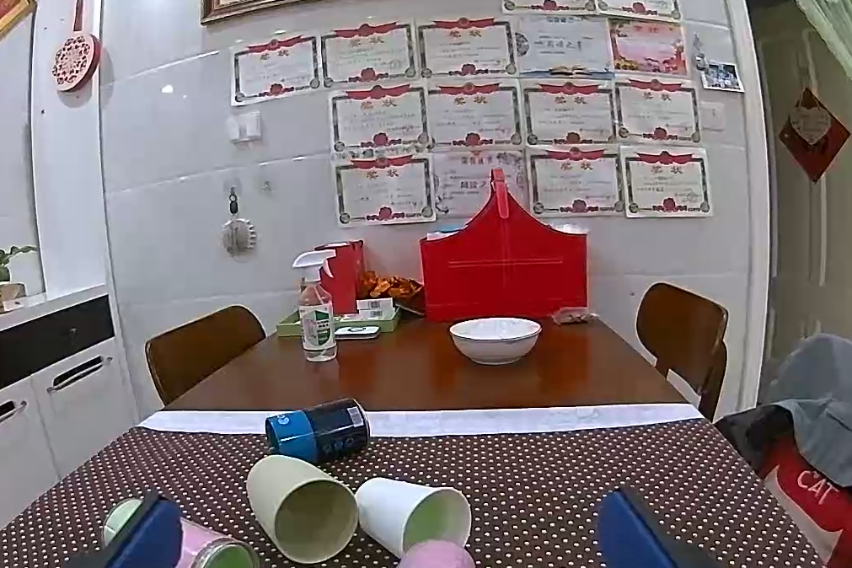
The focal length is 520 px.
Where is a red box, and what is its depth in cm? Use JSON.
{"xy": [503, 275], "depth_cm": 125.9}
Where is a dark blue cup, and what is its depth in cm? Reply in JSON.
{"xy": [320, 429], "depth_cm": 59.0}
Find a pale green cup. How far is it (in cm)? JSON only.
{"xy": [303, 509], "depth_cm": 46.2}
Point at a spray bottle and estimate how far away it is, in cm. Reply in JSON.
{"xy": [318, 322], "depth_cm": 103.1}
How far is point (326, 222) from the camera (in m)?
1.500
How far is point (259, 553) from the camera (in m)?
0.442
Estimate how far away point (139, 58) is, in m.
1.430
